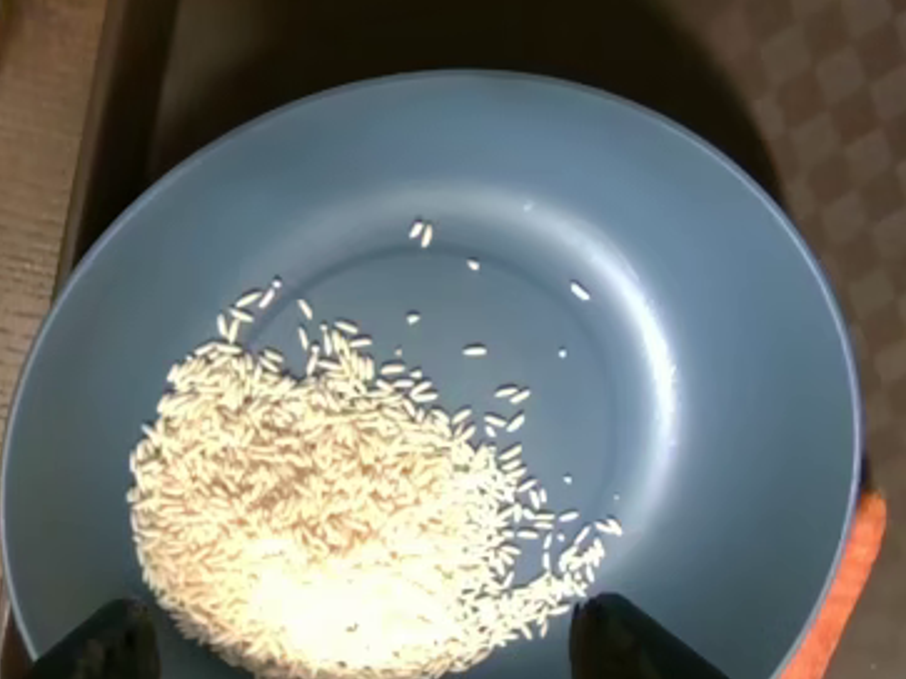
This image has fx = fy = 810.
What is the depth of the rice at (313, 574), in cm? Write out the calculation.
Actual size ≈ 9.2 cm
Edge pixels: (247, 669), (429, 409)
Size in the image = √((429 − 247)² + (669 − 409)²) = 317 px
Depth = focal length × actual size / size in the image = 810 × 9.2 / 317 = 23.5 cm
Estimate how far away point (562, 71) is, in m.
0.210
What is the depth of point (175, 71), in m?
0.198
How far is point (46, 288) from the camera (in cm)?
20.9
